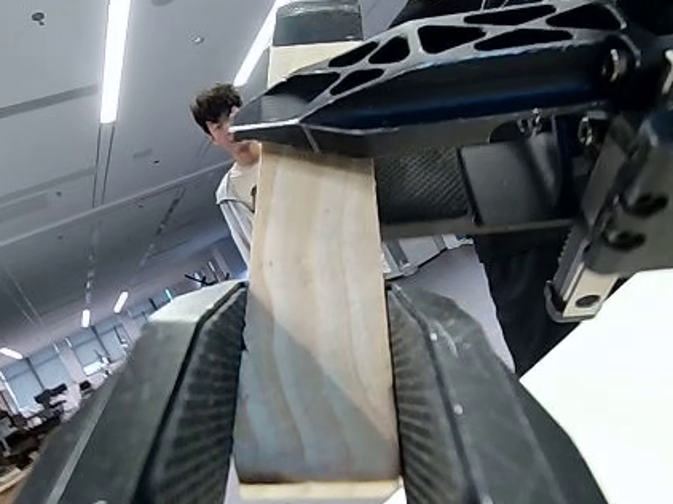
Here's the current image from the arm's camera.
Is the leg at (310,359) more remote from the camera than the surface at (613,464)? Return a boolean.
False
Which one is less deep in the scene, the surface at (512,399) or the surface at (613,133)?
The surface at (512,399)
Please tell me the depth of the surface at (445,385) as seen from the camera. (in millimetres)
~63 mm
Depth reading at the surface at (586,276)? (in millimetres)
~123 mm
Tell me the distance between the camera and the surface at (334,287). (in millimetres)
~96 mm
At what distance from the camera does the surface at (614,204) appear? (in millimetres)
~110 mm
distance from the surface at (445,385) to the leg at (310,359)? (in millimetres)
~33 mm
